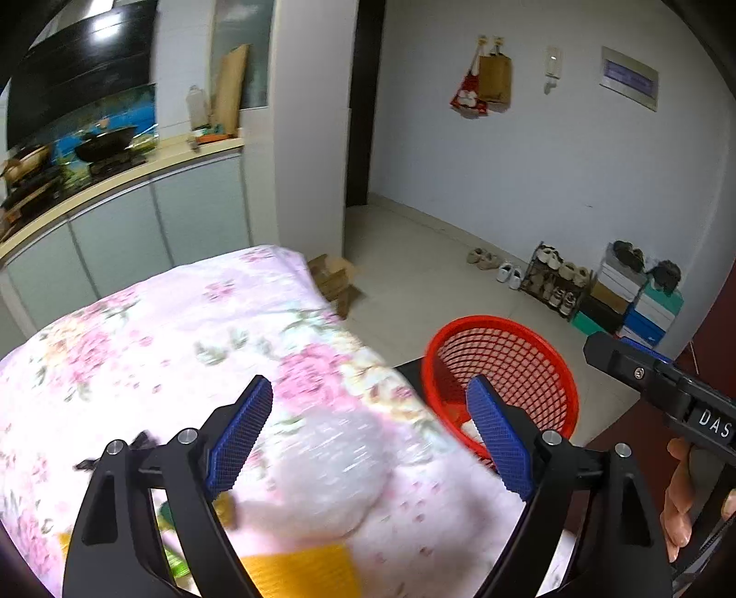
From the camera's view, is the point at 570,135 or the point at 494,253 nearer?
the point at 570,135

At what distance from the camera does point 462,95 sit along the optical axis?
1.37 m

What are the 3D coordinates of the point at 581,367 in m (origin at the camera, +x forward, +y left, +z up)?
(1.150, -1.125, -0.327)

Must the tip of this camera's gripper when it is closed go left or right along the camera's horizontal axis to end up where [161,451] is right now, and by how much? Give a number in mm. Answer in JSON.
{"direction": "left", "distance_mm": 57}

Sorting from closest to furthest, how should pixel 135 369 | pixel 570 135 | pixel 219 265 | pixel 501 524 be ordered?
1. pixel 501 524
2. pixel 135 369
3. pixel 219 265
4. pixel 570 135

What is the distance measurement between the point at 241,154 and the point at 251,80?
316mm

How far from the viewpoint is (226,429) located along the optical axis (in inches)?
2.85

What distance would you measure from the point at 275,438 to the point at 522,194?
1.91m

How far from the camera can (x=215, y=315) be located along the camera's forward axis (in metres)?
0.30

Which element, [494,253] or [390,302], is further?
[494,253]

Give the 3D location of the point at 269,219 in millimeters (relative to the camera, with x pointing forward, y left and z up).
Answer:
(998, 371, 328)

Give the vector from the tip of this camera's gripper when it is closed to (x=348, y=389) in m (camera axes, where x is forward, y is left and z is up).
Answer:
(0.115, 0.016, -0.040)

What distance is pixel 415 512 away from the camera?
16.5 cm

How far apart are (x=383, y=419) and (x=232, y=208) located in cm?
113.4

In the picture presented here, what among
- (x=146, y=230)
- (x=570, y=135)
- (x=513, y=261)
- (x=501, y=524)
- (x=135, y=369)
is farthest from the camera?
(x=513, y=261)

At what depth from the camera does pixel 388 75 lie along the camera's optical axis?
1.69 meters

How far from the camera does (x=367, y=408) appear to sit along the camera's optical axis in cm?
23.2

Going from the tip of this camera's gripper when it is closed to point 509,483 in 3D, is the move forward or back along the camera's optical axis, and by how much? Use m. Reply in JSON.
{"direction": "back", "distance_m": 0.065}

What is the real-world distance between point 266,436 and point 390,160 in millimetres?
2353

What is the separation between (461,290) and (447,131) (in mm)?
1150

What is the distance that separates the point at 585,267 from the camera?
4.644ft

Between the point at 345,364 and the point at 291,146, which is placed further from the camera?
the point at 291,146

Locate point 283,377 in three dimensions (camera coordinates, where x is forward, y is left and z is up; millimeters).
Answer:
(249, 78, -66)

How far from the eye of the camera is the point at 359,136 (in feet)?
6.60

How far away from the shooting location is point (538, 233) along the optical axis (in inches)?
62.27

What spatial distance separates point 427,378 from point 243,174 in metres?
1.10

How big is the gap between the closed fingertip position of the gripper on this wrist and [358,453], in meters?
0.04
